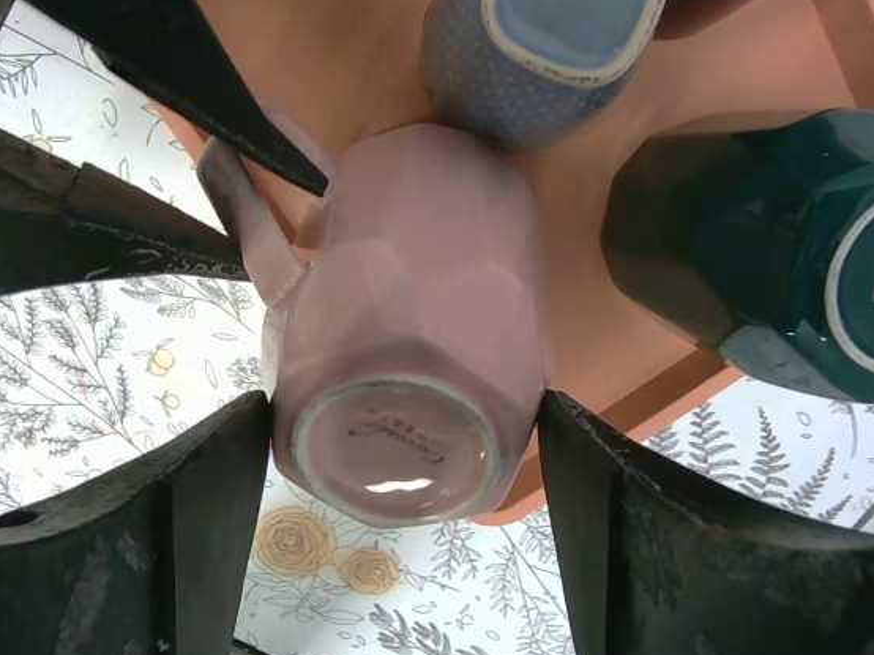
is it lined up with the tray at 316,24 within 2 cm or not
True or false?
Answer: false
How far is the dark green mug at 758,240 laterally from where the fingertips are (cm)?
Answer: right 9 cm
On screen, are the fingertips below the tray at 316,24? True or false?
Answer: true
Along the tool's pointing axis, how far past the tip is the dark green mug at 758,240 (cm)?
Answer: roughly 3 cm
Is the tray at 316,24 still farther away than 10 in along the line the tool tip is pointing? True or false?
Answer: false
